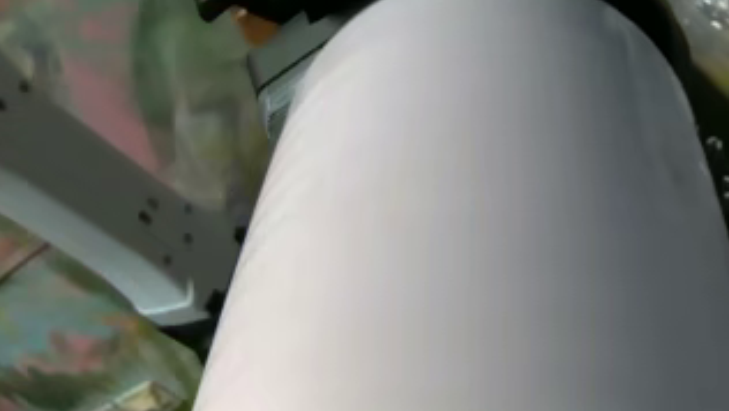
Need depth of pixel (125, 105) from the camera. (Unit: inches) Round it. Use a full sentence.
The depth of pixel (125, 105) is 42 in.
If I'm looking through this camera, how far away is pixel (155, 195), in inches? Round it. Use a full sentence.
Measured from the camera, pixel (155, 195) is 17 in away.
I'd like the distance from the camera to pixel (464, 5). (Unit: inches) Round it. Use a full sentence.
The camera depth at pixel (464, 5) is 4 in.
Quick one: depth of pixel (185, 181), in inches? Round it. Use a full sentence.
The z-distance from the camera to pixel (185, 181) is 46 in.
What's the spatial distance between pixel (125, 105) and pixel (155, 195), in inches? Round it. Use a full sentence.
Taking depth into account, pixel (125, 105) and pixel (155, 195) are 27 in apart.
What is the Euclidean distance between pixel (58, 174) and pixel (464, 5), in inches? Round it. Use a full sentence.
A straight line from pixel (58, 174) to pixel (464, 5) would be 13 in long.
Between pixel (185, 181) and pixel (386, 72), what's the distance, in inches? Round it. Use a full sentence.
As the crow flies, pixel (185, 181) to pixel (386, 72) is 43 in.
